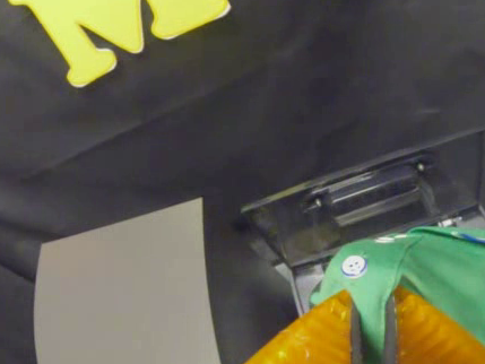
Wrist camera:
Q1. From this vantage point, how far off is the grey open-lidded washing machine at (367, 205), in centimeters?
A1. Approx. 51.9 cm.

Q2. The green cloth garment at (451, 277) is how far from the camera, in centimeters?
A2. Approx. 12.0 cm.

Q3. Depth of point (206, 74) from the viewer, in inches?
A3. Approx. 28.8 in.

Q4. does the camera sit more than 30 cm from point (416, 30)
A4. Yes.

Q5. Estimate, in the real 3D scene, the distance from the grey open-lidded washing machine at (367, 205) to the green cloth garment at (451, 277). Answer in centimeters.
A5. Approx. 41.3 cm.

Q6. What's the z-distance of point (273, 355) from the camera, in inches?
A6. Approx. 3.8 in.

